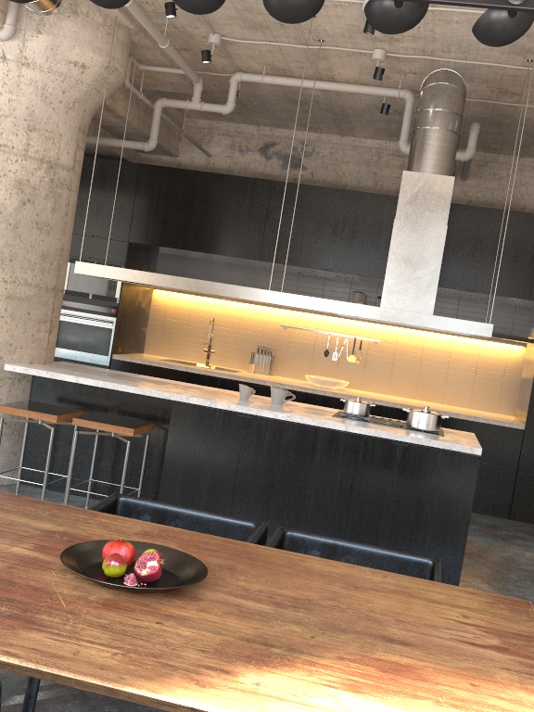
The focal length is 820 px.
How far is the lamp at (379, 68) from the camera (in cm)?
640.8
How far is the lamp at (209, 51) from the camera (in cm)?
665.2
